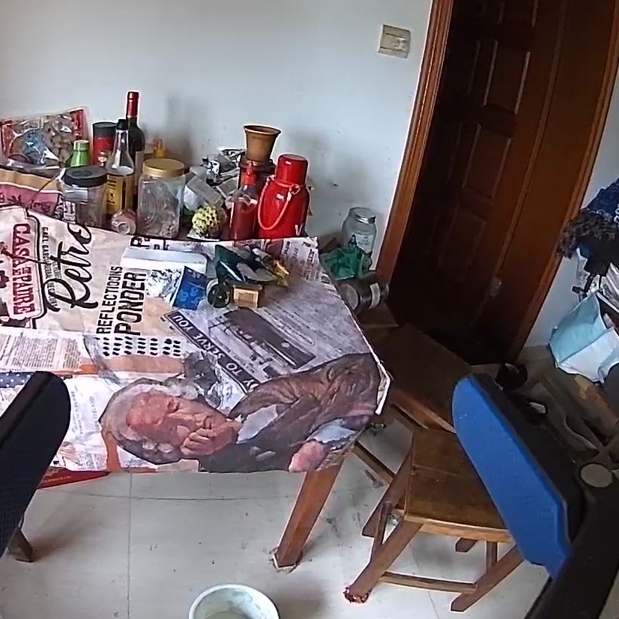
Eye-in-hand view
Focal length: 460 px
Looking at the red flask, how wide is it? Roughly is fine. Write numbers in words.
Answer: Ten centimetres
How long is the red flask physically? Roughly is fine. Write numbers in words.
Answer: Seventeen centimetres
In this picture, how far from the camera is the wooden stool @ (x=437, y=491)? Roughly is fine. Write numbers in words.
Answer: Seventy-six centimetres
